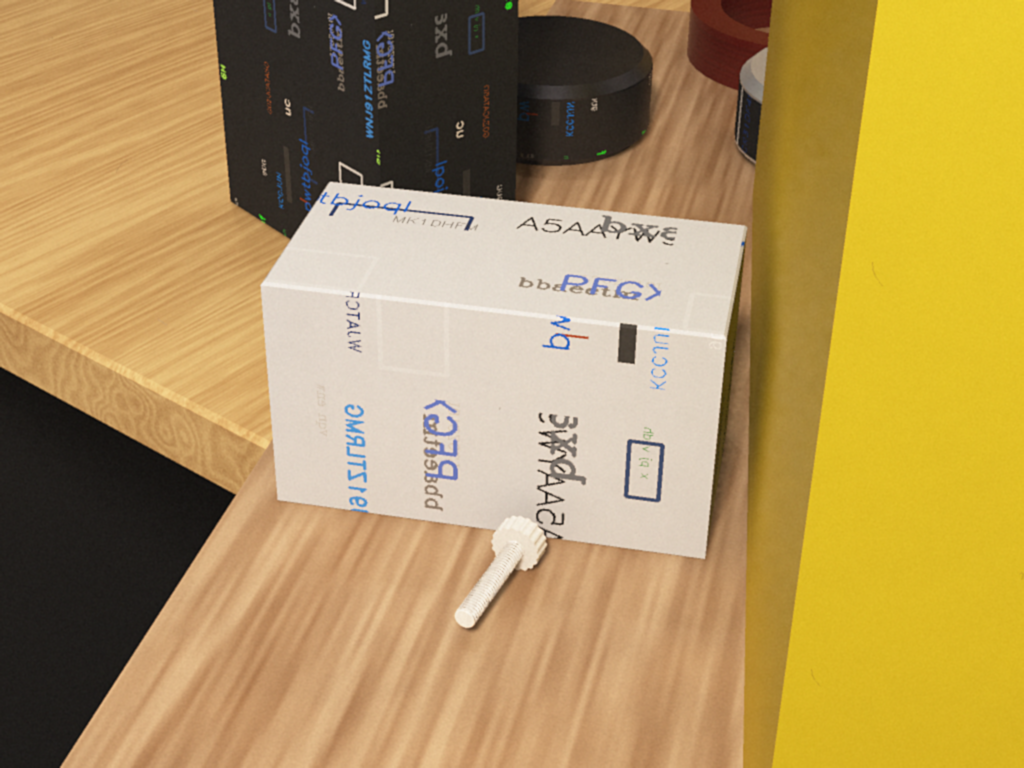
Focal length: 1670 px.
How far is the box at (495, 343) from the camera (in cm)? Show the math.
True size: about 9.6 cm
Endpoints: (476, 527), (510, 201)
Apparent size = sqrt((510 - 476)^2 + (527 - 201)^2) = 328 px
Depth = focal length * true size / apparent size = 1670 * 9.6 / 328 = 48.9 cm
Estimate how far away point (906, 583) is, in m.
0.283
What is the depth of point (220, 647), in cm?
44.0
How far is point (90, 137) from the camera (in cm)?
70.2
